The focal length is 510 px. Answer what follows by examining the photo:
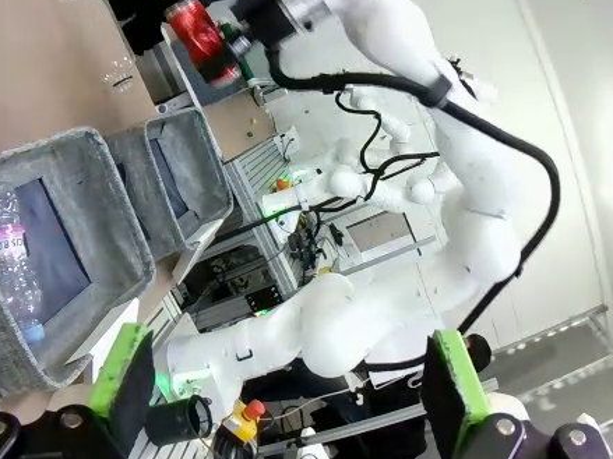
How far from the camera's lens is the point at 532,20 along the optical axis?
2928 mm

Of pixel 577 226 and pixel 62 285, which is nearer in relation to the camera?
pixel 62 285

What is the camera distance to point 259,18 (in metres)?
0.651

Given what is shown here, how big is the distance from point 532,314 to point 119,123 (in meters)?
3.378

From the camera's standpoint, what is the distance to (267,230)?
6.714ft

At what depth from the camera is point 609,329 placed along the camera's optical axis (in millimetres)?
3260

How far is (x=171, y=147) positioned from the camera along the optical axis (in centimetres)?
98.8

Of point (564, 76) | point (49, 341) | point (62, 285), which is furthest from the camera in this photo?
point (564, 76)

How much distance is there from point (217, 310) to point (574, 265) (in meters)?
2.626

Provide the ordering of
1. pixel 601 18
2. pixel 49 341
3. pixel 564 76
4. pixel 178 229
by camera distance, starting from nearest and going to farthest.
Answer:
pixel 49 341
pixel 178 229
pixel 601 18
pixel 564 76

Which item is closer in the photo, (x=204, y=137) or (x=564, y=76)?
(x=204, y=137)

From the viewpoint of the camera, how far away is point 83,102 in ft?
2.524

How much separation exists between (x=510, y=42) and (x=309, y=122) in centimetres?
144.4

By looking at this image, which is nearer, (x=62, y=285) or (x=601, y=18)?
(x=62, y=285)

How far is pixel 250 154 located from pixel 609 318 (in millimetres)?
2872

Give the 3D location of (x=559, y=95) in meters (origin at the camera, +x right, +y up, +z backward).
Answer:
(1.708, 0.872, -3.030)

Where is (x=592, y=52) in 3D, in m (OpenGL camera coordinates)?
(1.696, 1.006, -2.514)

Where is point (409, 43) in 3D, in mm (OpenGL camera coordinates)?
(137, 238, -618)

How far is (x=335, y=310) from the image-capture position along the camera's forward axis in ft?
2.983

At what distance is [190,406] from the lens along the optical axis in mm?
885

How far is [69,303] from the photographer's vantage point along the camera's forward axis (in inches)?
22.92

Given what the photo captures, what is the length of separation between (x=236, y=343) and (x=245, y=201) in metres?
1.097

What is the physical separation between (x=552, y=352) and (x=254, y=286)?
2453 mm
